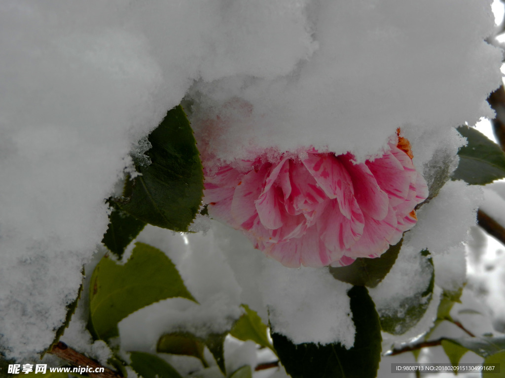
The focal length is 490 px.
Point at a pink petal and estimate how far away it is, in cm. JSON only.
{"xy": [271, 200], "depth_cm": 19.1}
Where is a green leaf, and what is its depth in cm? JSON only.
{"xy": [168, 176], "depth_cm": 18.4}
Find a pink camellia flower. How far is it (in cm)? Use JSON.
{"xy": [318, 204], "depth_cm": 19.3}
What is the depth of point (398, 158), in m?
0.178
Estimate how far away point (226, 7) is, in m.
0.162
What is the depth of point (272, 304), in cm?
25.6
